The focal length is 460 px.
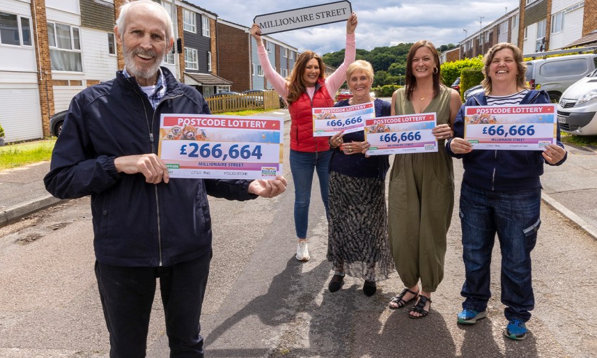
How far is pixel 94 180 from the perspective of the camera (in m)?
1.98

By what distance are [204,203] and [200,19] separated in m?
42.8

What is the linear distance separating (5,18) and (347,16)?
20096 millimetres

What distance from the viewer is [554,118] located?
10.2 feet

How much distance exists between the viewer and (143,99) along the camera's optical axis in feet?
7.10

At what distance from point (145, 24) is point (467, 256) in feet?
9.23

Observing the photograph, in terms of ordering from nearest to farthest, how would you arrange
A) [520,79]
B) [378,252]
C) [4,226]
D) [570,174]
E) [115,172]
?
[115,172] < [520,79] < [378,252] < [4,226] < [570,174]

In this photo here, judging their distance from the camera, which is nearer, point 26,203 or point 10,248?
point 10,248

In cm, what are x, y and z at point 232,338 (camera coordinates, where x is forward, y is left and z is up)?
(350, 50, -121)

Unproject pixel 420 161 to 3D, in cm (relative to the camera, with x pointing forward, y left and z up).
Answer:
(368, -98, 14)

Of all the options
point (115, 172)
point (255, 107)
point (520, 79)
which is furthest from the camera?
point (255, 107)

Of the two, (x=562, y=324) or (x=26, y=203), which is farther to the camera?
(x=26, y=203)

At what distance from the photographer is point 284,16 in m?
4.57

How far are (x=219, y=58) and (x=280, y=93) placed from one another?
48.2 metres

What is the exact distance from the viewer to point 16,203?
7.70m

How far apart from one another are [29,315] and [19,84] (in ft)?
63.2

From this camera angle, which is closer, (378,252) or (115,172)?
(115,172)

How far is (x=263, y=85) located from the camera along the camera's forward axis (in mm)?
55812

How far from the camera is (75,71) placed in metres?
23.7

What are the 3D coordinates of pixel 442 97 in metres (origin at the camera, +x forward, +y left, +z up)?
(3.66, -1.14, 0.65)

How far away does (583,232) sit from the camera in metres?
5.66

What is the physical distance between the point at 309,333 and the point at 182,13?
38520mm

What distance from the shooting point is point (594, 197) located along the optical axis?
6.93 metres
